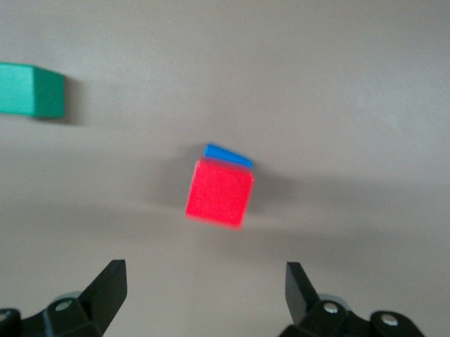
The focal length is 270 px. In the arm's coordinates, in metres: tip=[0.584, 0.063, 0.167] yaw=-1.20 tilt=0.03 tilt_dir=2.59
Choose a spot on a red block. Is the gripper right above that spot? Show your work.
Red block: pixel (219, 193)
Where the gripper would land: (219, 200)
Error right in the image ≈ 0.003 m
Error up in the image ≈ 0.031 m
Image right, in the arm's axes = (cos(yaw), sin(yaw)) = (cos(-1.20), sin(-1.20)) = (0.362, -0.932)
Image up, in the arm's axes = (-sin(yaw), cos(yaw)) = (0.932, 0.362)
Move = error right × image right + error up × image up = 0.003 × (0.362, -0.932) + 0.031 × (0.932, 0.362) = (0.030, 0.008) m
Goal = tip + move = (0.584, 0.063) + (0.030, 0.008) = (0.614, 0.071) m
Distance to move = √(0.030² + 0.008²) = 0.031 m
Lined up (within 0.02 m)? 0.031 ≥ 0.02, so no
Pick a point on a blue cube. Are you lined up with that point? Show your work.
Blue cube: pixel (226, 155)
Where the gripper would land: (219, 200)
Error right in the image ≈ 0.009 m
Error up in the image ≈ 0.057 m
Image right, in the arm's axes = (cos(yaw), sin(yaw)) = (cos(-1.20), sin(-1.20)) = (0.362, -0.932)
Image up, in the arm's axes = (-sin(yaw), cos(yaw)) = (0.932, 0.362)
Move = error right × image right + error up × image up = 0.009 × (0.362, -0.932) + 0.057 × (0.932, 0.362) = (0.056, 0.012) m
Goal = tip + move = (0.584, 0.063) + (0.056, 0.012) = (0.640, 0.075) m
Distance to move = √(0.056² + 0.012²) = 0.057 m
Lined up (within 0.02 m)? 0.057 ≥ 0.02, so no
